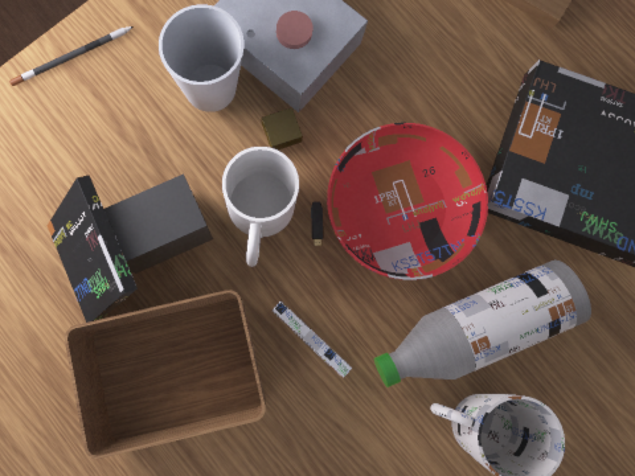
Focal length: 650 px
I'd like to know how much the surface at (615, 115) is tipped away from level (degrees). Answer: about 0 deg
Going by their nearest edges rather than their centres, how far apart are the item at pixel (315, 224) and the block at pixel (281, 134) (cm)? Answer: about 6.6 cm
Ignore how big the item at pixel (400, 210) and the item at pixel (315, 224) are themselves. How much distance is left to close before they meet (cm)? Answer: about 1.6 cm
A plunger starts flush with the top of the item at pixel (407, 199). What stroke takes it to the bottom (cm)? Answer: about 3.8 cm
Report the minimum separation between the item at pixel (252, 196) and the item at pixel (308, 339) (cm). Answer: about 4.3 cm
